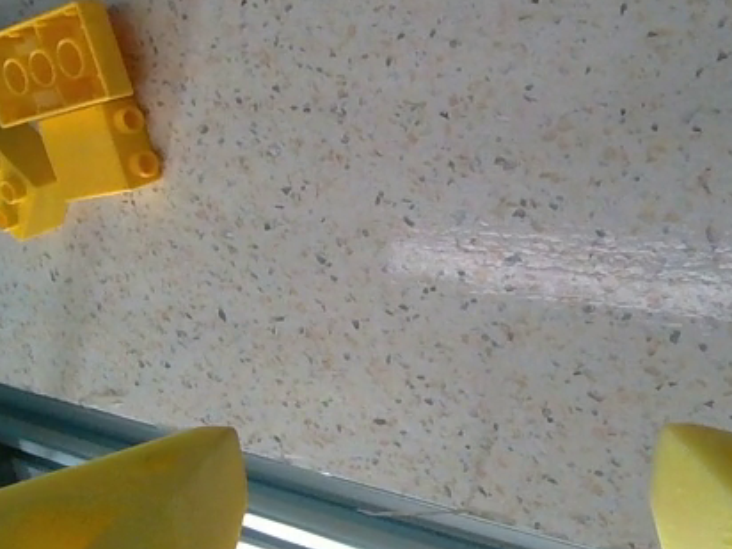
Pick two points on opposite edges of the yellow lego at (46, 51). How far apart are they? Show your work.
Physical span ≈ 3.2 cm
Endpoints: (35, 18), (66, 111)
Span in pixels = √((66 − 35)² + (111 − 18)²) = 98 px
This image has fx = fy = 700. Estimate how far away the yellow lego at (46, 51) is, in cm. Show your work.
Distance = focal length × physical span ÷ span in pixels = 700 × 3.2 ÷ 98 = 22.9 cm
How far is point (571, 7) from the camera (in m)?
0.17
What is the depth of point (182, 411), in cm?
29.6
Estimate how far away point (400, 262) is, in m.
0.22
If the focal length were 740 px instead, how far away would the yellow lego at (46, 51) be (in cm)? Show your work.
Distance = focal length × physical span ÷ span in pixels = 740 × 3.2 ÷ 98 = 24.2 cm
